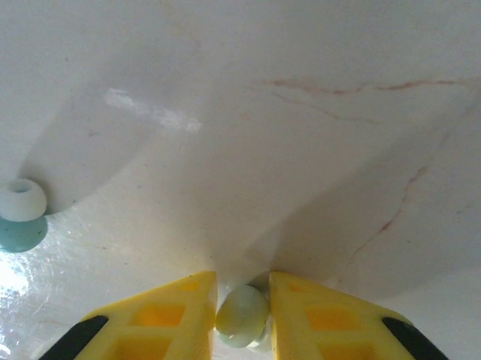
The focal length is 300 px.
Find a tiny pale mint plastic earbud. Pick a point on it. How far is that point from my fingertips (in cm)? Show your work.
Where the fingertips would meet: at (243, 285), depth ≈ 9.4 cm
Tiny pale mint plastic earbud: at (22, 196), depth ≈ 8.2 cm
Ahead = object depth - fingertip depth = 8.2 - 9.4 = -1.2 cm
Right of the fingertips ≈ -6.2 cm
Down from the fingertips ≈ -2.9 cm
Total distance = √(ahead² + right² + down²) = √((-1.2)² + (-6.2)² + (-2.9)²) = 6.9 cm
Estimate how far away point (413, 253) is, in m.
0.074
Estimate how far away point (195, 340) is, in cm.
5.7
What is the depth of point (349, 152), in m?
0.063
